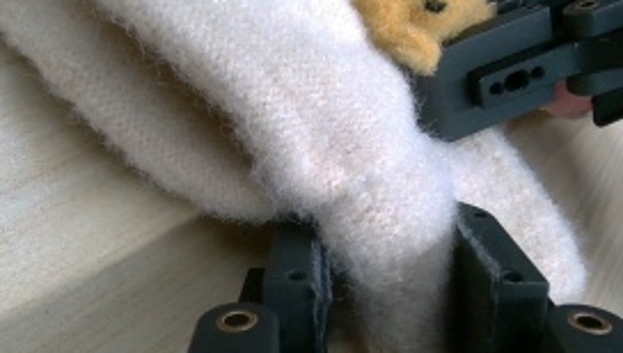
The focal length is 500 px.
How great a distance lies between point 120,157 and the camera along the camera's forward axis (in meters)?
0.10

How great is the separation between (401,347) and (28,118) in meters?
0.08

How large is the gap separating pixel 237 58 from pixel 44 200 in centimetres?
4.4

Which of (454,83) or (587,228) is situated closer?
(454,83)

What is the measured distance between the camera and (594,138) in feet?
0.75

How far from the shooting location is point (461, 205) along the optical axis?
96mm

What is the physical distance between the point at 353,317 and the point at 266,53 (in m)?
0.05

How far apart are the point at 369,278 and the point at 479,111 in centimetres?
5.4

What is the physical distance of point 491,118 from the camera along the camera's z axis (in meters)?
0.12

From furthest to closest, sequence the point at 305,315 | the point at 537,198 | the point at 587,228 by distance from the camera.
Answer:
the point at 587,228 > the point at 537,198 > the point at 305,315

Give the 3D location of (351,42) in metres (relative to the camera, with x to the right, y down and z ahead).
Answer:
(0.008, -0.026, 0.100)

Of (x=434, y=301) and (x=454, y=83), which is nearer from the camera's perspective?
(x=434, y=301)

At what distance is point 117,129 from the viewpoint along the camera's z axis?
0.301 ft

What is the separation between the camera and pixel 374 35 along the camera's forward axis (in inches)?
4.19

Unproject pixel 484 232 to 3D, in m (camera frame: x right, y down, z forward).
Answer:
(0.030, 0.010, 0.084)

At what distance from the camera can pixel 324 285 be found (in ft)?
0.26

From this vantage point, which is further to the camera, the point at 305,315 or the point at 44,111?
the point at 44,111

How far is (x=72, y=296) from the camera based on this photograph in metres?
0.09

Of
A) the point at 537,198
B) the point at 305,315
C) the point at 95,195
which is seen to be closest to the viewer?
the point at 305,315

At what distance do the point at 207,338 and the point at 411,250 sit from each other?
0.04 m

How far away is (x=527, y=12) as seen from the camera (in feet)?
0.36

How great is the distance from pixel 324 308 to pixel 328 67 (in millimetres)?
39

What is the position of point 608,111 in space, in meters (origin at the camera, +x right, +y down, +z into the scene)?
(0.091, -0.020, 0.148)
